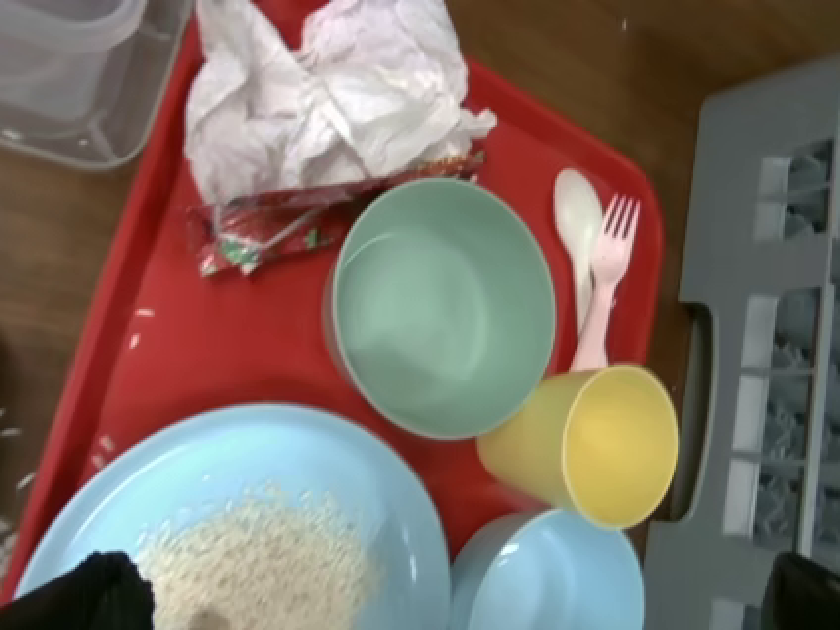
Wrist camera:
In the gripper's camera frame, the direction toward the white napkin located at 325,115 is up.
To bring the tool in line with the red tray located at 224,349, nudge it left.
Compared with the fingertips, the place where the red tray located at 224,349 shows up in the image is higher.
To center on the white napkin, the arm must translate left.
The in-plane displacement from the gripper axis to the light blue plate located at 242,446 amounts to 10cm to the left and 9cm down.
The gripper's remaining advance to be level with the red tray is 19cm.
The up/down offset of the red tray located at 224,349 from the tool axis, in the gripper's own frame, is 5cm down.
